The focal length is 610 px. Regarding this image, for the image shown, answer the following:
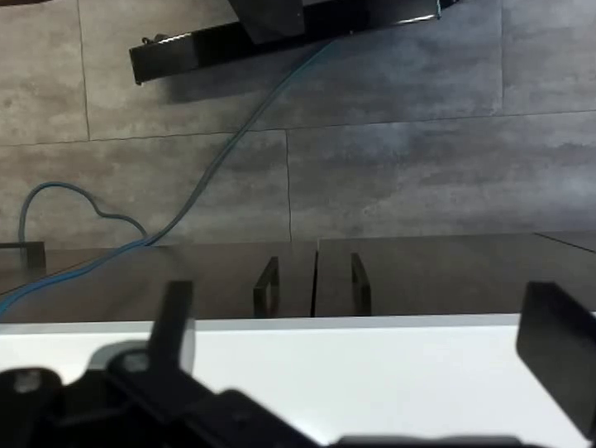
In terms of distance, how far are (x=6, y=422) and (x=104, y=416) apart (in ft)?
0.062

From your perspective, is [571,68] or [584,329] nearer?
[584,329]

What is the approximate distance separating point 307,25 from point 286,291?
72.3 cm

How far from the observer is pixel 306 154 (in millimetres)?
1336

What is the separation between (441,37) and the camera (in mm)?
1294

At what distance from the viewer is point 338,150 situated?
4.365ft

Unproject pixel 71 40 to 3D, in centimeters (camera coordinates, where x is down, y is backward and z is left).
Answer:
(-41.6, -134.7, 51.5)

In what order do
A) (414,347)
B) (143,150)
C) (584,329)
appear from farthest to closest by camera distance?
(143,150), (414,347), (584,329)

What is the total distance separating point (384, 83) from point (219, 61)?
13.83 inches

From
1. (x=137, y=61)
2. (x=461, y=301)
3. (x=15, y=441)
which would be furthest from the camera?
(x=137, y=61)

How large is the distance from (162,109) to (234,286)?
0.747 m

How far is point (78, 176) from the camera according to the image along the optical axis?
1376 mm

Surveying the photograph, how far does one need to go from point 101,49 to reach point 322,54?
49.7cm

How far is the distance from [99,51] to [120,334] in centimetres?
100.4

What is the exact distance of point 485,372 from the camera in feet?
1.657

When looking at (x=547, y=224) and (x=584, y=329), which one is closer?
(x=584, y=329)

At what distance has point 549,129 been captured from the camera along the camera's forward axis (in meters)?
1.299

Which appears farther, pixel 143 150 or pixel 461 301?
pixel 143 150

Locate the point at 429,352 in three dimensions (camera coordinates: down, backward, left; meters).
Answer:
(0.105, -0.506, -0.106)

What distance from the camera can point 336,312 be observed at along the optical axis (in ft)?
1.870

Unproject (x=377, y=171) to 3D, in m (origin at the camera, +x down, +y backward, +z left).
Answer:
(-0.112, -1.329, -0.168)

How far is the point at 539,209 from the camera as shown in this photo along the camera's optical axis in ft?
4.307

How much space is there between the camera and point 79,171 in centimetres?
137.4
